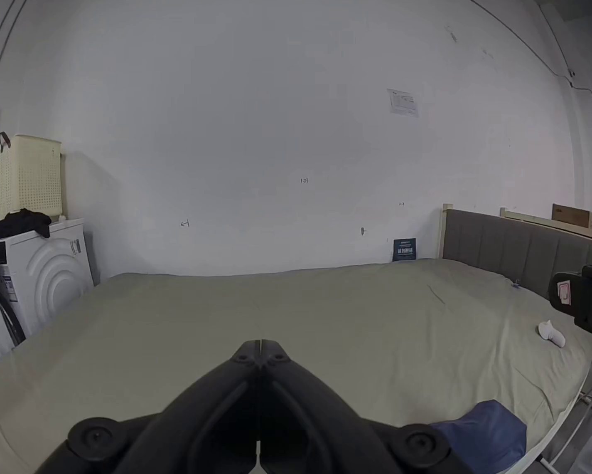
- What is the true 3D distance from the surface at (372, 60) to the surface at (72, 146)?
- 1941 mm
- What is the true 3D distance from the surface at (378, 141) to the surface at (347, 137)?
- 194 mm
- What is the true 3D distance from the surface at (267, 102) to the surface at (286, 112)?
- 114 mm
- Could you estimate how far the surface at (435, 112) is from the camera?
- 1303 mm
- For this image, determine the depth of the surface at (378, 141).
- 1265 mm
